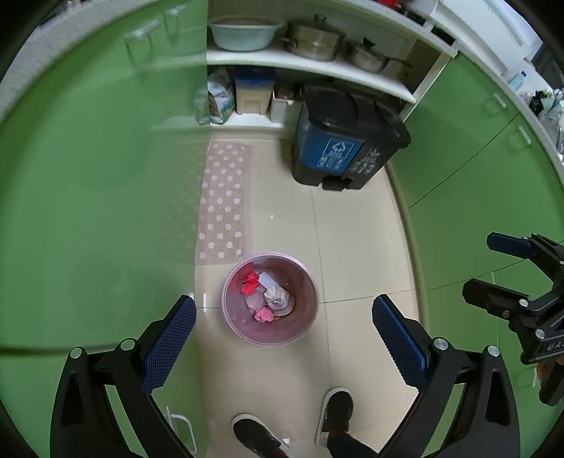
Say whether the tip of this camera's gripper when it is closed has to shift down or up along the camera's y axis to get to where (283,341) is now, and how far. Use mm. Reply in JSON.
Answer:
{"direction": "down", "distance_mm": 190}

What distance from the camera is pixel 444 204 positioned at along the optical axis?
0.679 m

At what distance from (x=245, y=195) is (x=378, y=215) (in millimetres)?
609

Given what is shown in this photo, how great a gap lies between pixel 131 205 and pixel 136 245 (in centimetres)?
5.9

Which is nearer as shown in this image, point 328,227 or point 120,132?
point 120,132

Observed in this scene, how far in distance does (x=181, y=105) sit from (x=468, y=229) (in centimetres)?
95.3

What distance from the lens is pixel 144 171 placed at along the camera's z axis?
0.894ft

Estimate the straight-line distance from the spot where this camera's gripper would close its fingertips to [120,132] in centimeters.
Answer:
25.7

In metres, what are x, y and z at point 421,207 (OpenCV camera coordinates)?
(0.613, -0.141, 0.827)

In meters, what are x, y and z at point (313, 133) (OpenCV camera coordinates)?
(0.097, -0.344, 0.645)

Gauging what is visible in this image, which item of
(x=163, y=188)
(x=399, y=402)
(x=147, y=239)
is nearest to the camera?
(x=147, y=239)

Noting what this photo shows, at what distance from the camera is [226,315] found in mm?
434

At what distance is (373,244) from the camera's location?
88.9 cm

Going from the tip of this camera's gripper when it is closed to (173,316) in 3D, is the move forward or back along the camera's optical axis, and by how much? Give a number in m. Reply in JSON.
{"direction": "back", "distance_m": 0.043}

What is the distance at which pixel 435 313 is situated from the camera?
2.350ft

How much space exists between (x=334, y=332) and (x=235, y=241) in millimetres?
496

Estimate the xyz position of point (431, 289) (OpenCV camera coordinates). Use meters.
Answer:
(0.632, 0.216, 0.758)

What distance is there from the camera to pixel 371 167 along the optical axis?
2.603 ft

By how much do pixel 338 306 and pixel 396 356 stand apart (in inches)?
29.01

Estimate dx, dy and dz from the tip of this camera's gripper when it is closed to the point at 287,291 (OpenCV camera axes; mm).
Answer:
(10, 122, 498)

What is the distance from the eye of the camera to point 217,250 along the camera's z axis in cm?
76.1

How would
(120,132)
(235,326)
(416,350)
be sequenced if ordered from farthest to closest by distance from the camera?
(235,326)
(120,132)
(416,350)

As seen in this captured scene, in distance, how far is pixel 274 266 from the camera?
1.845 feet

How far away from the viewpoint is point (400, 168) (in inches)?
37.10

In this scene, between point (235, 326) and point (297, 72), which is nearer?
point (235, 326)

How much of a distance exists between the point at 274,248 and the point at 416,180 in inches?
27.93

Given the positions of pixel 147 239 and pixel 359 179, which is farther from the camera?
pixel 359 179
